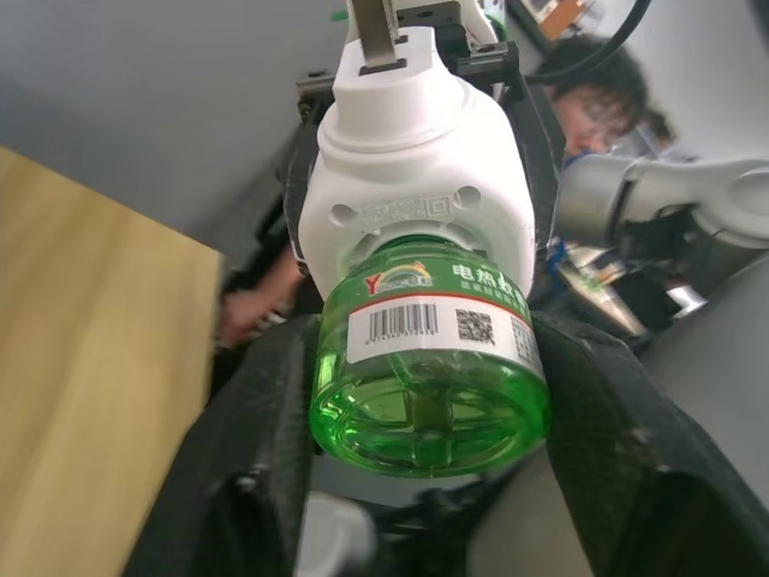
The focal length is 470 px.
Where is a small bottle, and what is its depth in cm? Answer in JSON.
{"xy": [430, 390], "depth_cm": 7.2}
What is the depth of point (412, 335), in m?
0.070
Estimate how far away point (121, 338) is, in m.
0.402
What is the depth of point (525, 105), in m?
0.136
